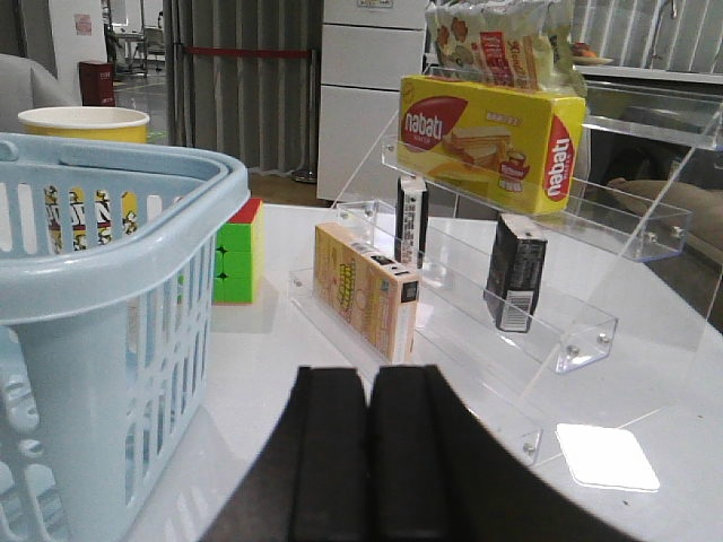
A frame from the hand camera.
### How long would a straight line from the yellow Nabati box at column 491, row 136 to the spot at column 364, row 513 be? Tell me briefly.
Just about 42.5 centimetres.

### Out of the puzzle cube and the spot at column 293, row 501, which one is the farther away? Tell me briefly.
I think the puzzle cube.

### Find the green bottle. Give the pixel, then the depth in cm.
I don't see a green bottle.

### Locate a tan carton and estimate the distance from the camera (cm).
column 364, row 288, 50.4 centimetres

